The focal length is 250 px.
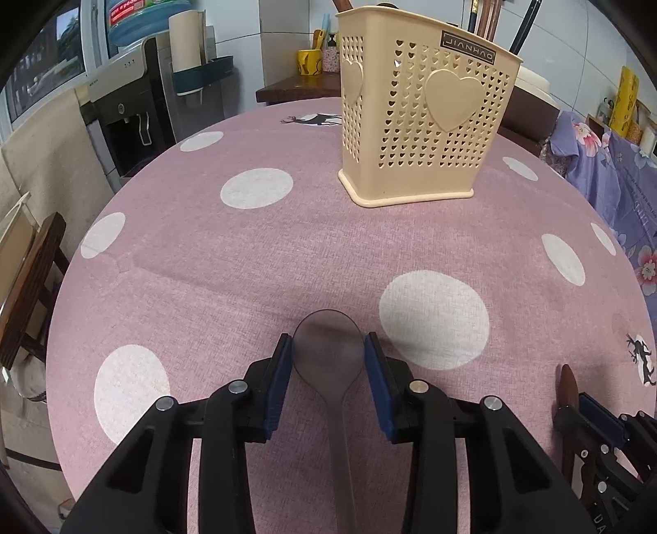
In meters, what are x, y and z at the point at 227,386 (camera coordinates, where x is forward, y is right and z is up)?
(0.073, -0.034, -0.037)

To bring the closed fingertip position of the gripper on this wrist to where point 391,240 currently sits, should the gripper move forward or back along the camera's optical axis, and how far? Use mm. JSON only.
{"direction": "forward", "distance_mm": 45}

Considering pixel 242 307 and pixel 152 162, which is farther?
pixel 152 162

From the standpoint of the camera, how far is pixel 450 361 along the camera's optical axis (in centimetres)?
12.2

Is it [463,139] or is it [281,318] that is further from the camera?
[463,139]

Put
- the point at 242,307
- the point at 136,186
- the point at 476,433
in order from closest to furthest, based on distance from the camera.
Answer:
the point at 476,433 → the point at 242,307 → the point at 136,186

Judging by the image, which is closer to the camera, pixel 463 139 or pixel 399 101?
pixel 399 101

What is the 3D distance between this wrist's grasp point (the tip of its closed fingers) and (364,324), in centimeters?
2.2

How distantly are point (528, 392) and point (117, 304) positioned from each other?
285mm

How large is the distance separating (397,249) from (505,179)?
0.741ft

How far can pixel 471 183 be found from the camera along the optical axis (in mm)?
204

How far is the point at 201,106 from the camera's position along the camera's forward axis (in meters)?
0.538

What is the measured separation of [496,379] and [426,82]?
0.185 metres

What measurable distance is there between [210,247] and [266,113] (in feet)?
1.052

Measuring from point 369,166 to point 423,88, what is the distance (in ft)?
0.234

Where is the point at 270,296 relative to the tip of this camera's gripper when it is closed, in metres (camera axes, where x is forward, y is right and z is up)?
(0.015, -0.034, 0.022)

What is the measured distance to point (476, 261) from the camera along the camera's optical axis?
0.164 m

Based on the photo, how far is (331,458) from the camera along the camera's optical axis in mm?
94

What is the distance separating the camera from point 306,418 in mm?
105

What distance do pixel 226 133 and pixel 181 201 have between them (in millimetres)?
171

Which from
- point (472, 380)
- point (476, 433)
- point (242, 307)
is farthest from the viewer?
point (242, 307)

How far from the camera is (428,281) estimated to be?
0.153m

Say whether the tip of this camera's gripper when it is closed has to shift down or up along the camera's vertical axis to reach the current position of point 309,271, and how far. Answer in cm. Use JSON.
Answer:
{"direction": "up", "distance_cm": 3.7}

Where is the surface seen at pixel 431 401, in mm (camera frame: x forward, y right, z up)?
(66, 32, -39)

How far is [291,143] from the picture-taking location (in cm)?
27.3

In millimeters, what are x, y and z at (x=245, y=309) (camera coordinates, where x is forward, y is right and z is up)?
(141, -49, -20)

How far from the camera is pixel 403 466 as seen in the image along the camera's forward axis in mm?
90
